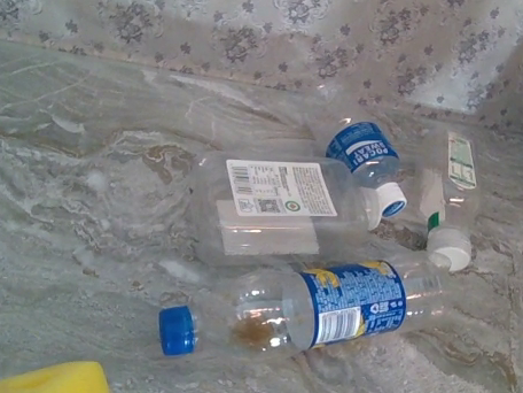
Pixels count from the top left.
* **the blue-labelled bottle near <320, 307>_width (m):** 0.052
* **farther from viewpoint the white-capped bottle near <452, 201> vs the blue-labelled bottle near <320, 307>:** white-capped bottle
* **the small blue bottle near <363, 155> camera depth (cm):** 42.8
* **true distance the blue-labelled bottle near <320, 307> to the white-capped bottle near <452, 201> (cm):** 20.7
